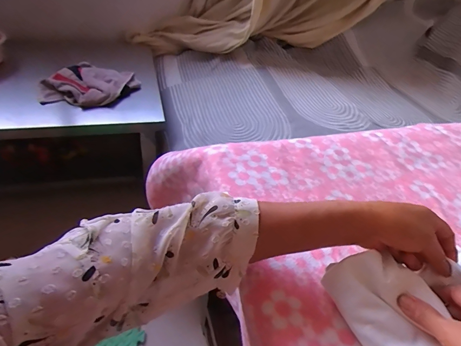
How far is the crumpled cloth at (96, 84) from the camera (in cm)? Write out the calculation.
Endpoints: (41, 80), (138, 89)
Real span ~ 32.7 cm
Span in the image = sqrt((138 - 41)**2 + (89 - 80)**2) = 97 px
Focal length ~ 320 px
Depth = focal length * real span / span in the image = 320 * 32.7 / 97 = 107.9 cm
